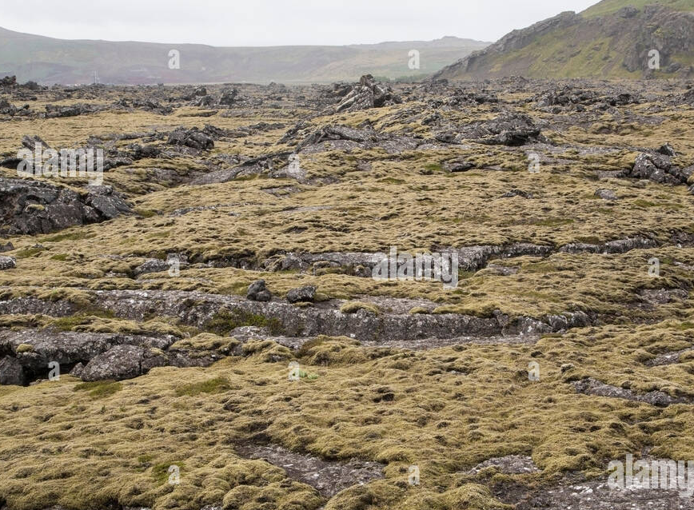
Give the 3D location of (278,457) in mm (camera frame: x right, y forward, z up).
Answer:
(-2499, 21704, -7489)

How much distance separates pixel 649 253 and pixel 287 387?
3250 centimetres

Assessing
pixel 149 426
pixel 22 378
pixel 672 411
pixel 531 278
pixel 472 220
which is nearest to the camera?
pixel 672 411

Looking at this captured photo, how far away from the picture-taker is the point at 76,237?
6055cm

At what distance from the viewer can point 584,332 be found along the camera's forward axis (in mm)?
32177

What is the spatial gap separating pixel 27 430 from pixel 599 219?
156 feet

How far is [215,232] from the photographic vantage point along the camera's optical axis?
184 ft

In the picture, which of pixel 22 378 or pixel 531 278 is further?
pixel 531 278

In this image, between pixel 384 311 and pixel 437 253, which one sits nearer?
pixel 384 311

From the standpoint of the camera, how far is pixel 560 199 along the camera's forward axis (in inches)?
2422

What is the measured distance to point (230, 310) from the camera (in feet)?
125

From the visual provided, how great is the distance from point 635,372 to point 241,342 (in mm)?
21050

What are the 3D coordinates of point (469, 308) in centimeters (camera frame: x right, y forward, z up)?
(753, 3543, -329)

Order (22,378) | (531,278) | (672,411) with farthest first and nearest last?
(531,278) > (22,378) > (672,411)

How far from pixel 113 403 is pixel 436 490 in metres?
16.5

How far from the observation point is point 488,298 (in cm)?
3728

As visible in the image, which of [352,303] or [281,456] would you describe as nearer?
[281,456]

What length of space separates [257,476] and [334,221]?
39144mm

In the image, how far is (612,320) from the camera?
113 feet

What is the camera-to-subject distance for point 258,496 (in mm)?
18474

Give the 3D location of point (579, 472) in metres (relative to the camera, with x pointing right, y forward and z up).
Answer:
(7.46, 17.83, -7.00)

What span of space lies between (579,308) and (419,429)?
57.5 feet

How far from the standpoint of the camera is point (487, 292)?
38.6 meters
